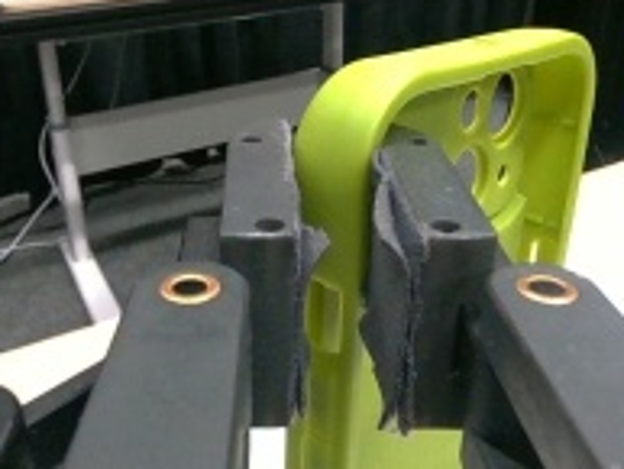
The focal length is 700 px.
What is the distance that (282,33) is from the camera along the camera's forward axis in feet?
7.213

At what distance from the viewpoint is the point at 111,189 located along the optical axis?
84.97 inches

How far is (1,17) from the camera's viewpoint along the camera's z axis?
0.945m

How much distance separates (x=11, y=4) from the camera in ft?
3.517

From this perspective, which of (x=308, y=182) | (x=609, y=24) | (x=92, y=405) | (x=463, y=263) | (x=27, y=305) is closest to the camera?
(x=92, y=405)

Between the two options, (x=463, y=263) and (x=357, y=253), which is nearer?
(x=463, y=263)

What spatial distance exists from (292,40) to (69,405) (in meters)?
2.249

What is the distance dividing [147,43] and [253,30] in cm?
35.0

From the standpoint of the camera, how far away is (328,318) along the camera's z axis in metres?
0.109

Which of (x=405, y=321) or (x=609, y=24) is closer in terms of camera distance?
(x=405, y=321)

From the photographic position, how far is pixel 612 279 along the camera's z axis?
0.516m

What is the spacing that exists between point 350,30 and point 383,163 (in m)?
2.378

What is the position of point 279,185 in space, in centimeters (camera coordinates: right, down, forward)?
(-0.4, -0.7, 9.6)

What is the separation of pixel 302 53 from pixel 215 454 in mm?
2291

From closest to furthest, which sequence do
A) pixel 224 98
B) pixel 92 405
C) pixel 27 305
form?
pixel 92 405 < pixel 27 305 < pixel 224 98

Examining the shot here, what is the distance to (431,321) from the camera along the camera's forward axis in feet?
0.282

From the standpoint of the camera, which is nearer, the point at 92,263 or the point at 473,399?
the point at 473,399

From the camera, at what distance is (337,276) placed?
10.6cm

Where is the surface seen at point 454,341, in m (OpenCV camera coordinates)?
(0.017, 0.013, 0.087)

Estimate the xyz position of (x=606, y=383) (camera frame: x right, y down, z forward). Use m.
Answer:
(0.026, 0.013, 0.064)

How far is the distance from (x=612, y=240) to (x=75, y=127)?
1.391 m

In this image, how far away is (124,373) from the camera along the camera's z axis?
6.3cm

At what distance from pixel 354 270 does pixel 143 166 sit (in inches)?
85.86
